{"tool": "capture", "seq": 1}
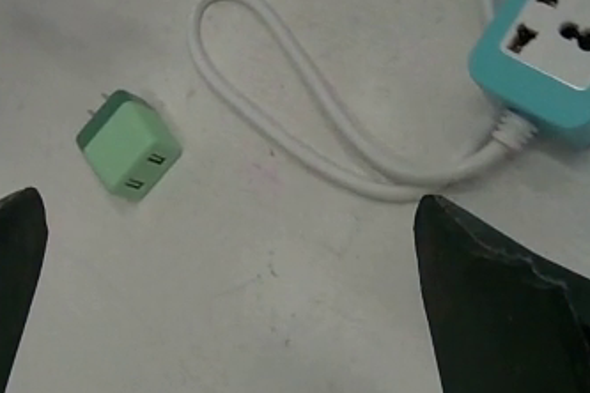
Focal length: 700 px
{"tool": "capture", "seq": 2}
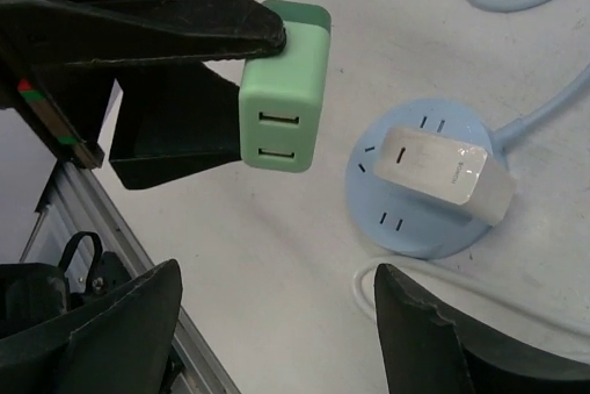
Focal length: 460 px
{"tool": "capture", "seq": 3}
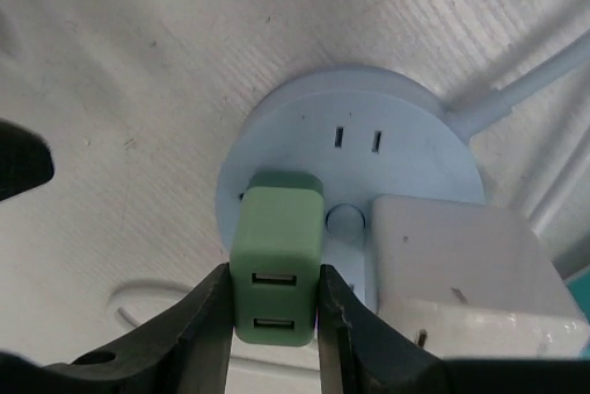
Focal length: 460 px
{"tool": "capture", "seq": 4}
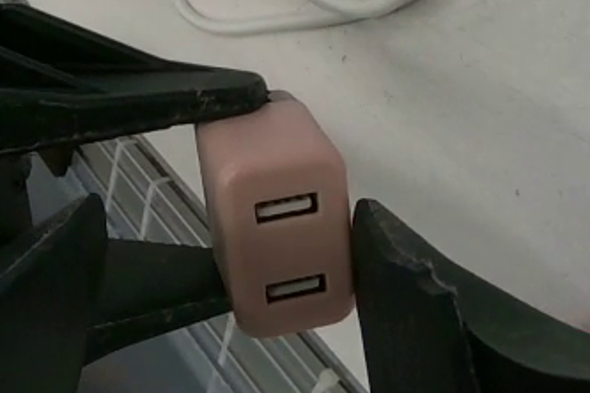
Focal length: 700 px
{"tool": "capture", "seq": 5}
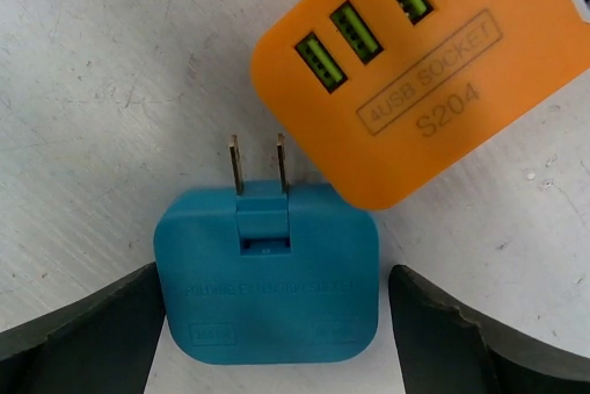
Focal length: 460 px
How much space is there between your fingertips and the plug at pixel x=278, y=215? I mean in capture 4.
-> 1.6 centimetres
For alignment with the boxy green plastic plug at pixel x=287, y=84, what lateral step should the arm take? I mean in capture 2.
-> 0.3 centimetres right
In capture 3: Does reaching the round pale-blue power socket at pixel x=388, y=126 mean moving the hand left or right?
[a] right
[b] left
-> a
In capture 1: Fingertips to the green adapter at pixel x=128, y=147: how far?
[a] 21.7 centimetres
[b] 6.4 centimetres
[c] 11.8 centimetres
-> a
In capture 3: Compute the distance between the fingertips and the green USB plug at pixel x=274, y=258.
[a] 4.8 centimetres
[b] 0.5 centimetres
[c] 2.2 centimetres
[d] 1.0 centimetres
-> c
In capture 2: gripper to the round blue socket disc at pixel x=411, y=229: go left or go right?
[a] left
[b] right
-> b
